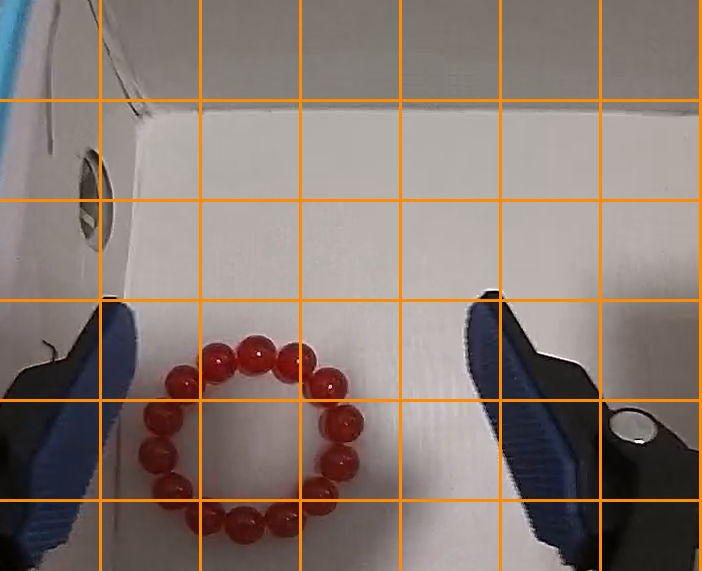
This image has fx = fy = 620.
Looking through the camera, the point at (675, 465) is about 8cm away.
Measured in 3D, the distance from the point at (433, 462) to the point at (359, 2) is 16cm.
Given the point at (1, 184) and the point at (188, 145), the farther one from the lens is the point at (188, 145).
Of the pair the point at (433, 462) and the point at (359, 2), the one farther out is the point at (433, 462).
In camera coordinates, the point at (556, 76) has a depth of 23cm.
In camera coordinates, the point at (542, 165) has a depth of 25cm.
